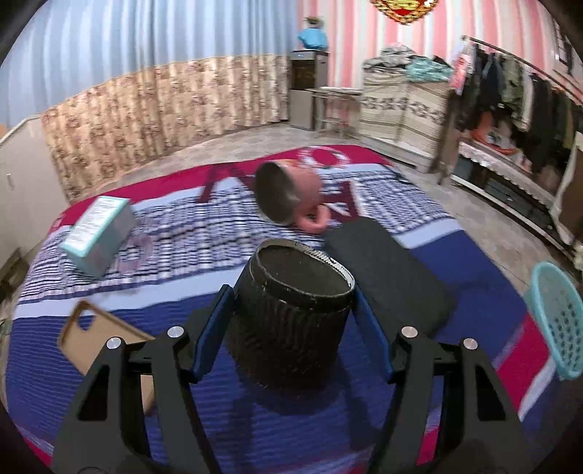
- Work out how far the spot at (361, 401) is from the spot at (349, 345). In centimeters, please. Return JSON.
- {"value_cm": 5.1}
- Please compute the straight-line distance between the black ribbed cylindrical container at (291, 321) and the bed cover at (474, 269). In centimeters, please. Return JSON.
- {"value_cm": 26.6}
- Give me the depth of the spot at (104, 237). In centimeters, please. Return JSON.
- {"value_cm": 20.4}
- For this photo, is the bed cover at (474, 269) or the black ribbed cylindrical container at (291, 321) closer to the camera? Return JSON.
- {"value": "black ribbed cylindrical container"}
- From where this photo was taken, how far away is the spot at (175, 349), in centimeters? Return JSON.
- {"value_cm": 6.2}
